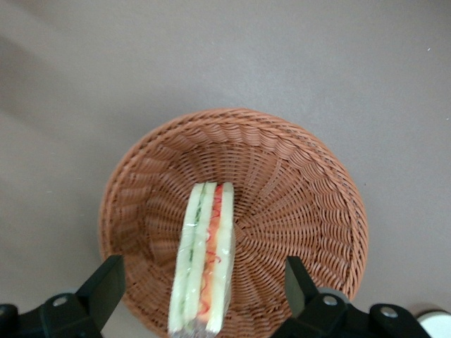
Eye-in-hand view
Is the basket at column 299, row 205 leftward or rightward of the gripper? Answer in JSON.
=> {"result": "right"}
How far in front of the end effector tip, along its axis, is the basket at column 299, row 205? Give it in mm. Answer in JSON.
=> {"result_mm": 158}
